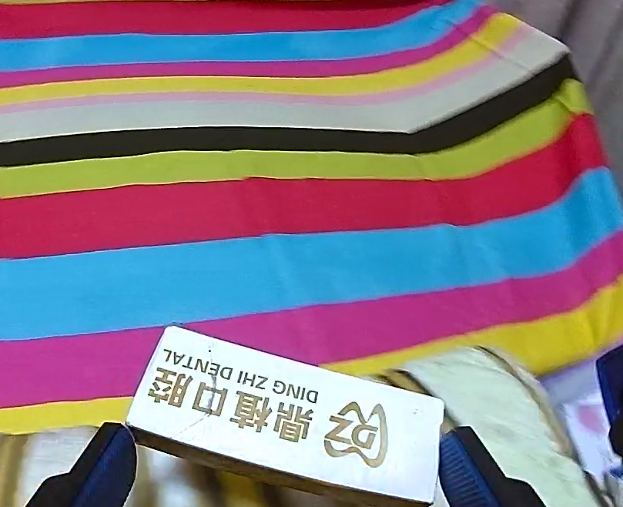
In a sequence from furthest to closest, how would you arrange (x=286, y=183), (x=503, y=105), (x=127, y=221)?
(x=503, y=105) > (x=286, y=183) > (x=127, y=221)

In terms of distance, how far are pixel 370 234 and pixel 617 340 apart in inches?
9.22

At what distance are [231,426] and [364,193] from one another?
0.31 metres

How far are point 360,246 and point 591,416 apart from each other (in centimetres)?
27.3

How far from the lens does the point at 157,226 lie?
30.5 centimetres

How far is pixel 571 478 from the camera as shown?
15.6 centimetres

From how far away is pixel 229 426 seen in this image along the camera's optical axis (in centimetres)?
10.0

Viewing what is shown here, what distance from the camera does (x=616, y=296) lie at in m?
0.35

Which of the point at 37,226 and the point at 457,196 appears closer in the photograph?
the point at 37,226

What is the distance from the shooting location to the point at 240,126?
0.43m

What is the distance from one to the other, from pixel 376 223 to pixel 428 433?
26.5 cm

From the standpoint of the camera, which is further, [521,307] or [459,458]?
[521,307]

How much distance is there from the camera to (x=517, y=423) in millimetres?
179

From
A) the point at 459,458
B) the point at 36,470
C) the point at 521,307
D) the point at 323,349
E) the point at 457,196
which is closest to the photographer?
the point at 459,458

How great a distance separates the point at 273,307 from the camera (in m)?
0.28

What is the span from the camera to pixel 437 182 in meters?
0.44

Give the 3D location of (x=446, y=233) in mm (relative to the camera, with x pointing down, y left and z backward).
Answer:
(-17, -111, -378)

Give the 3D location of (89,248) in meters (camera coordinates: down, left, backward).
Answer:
(-0.005, 0.141, -0.276)

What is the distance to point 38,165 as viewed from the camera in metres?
0.33

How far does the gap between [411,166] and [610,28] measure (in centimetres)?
48.5

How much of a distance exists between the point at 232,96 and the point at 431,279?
0.28m

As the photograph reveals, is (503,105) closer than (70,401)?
No

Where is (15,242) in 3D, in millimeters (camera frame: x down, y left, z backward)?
(-11, 193, -265)
